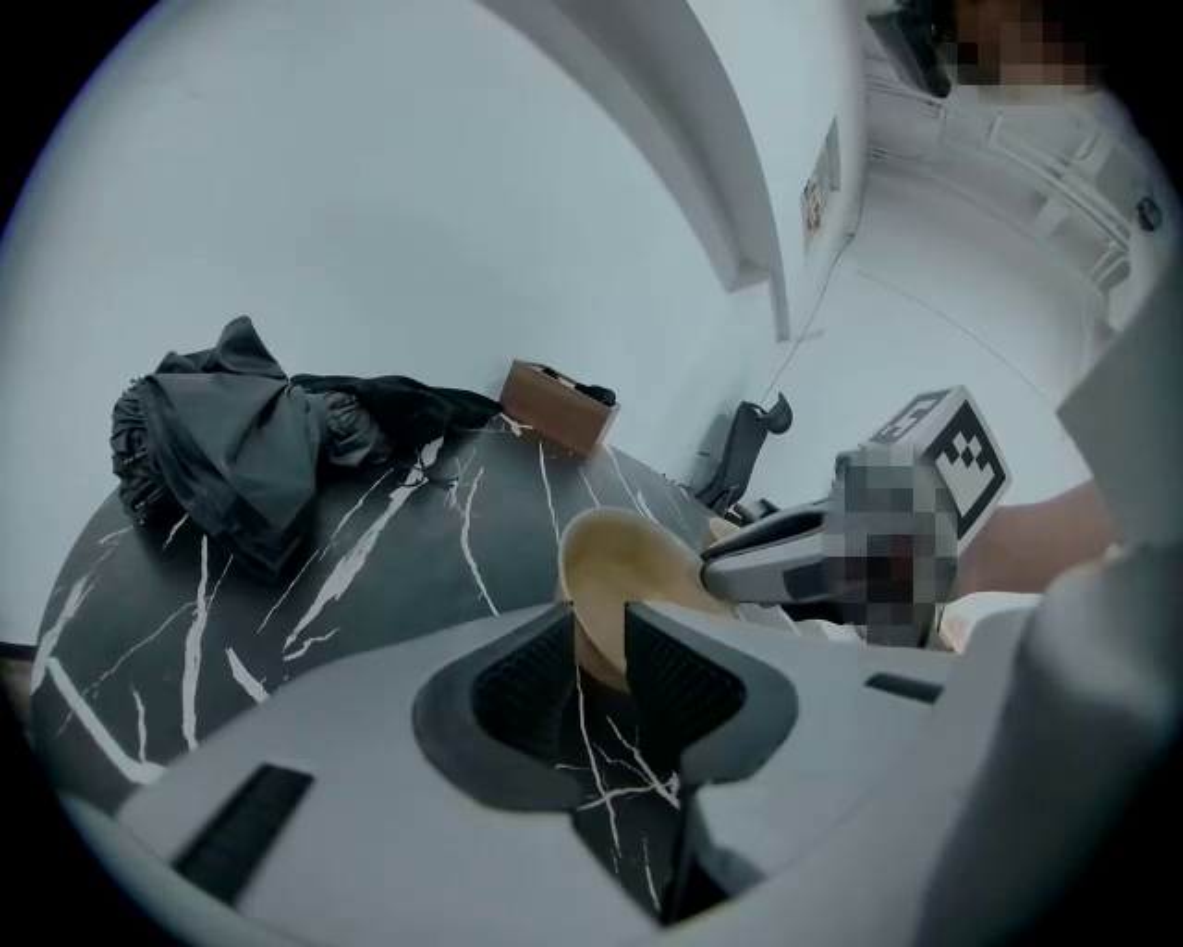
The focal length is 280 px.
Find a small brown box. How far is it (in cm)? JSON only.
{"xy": [561, 413], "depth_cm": 47.4}
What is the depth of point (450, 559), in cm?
18.4
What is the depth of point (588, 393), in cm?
49.4
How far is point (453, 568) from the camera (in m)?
0.179
